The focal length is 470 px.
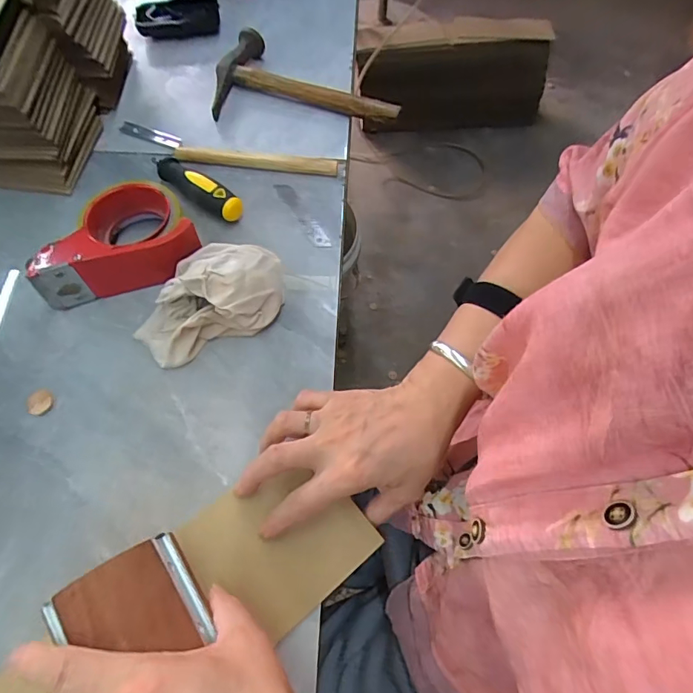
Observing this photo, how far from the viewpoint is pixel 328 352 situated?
0.438 m

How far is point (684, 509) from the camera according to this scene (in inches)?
6.31

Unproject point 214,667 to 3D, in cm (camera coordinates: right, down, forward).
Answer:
(-6.7, 16.3, 23.7)

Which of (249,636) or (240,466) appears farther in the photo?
(240,466)

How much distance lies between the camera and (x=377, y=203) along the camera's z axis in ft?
5.012

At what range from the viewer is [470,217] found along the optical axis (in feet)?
4.929

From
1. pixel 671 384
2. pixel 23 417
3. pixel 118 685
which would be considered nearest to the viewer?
pixel 671 384

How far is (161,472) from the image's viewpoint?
0.386 metres

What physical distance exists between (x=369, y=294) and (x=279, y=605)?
104.3cm

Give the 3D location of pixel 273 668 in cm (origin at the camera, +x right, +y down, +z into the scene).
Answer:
(-3.8, 16.9, 24.5)

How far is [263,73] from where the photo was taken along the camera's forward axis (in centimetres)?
56.8

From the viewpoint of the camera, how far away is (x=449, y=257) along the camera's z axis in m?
1.435

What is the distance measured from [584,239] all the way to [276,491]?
304 mm

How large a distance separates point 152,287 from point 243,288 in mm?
106

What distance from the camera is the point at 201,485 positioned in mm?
382

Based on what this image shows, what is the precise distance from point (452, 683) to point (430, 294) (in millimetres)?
1103

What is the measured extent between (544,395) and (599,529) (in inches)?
2.21

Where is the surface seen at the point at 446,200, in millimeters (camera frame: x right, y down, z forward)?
(333, -486, 1552)

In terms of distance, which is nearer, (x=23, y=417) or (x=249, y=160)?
(x=23, y=417)

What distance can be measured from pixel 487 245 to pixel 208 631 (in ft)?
4.462

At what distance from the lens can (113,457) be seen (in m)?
0.390

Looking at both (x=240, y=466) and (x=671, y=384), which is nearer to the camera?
(x=671, y=384)

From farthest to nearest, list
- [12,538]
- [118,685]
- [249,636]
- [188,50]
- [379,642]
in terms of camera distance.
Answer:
[188,50]
[379,642]
[12,538]
[249,636]
[118,685]
